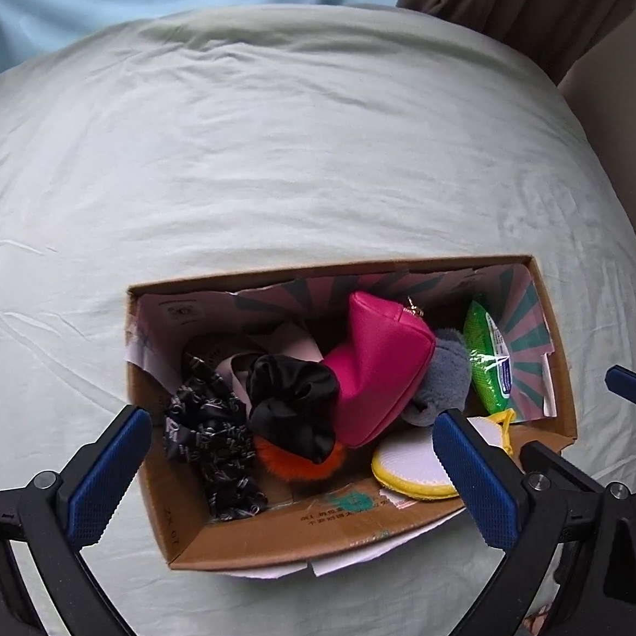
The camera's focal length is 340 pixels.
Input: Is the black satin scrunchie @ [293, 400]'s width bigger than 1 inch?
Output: Yes.
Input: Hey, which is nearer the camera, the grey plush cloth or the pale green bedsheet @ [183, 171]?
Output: grey plush cloth
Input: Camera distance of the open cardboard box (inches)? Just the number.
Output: 8
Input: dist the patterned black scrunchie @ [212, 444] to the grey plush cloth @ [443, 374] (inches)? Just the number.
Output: 6
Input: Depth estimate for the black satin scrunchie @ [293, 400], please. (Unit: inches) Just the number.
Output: 8
